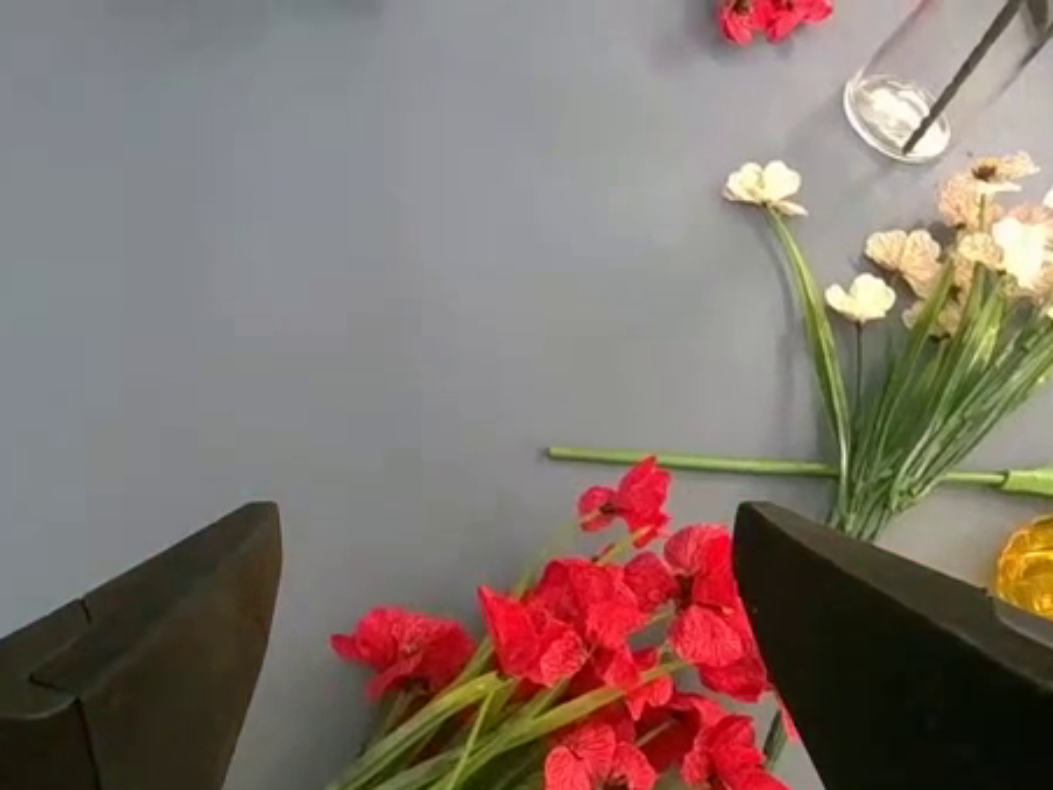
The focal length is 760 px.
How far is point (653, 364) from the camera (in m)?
0.293
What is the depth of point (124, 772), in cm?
6.3
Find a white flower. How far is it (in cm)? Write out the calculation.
Position in the image: (762, 185)
Opposite edges: (733, 174), (796, 191)
Size in the image = √((796 - 733)² + (191 - 174)²) = 65 px
Physical size ≈ 2.8 cm
Distance from the camera = focal length · physical size / size in the image = 760 · 2.8 / 65 = 32.7 cm
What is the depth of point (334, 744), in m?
0.225
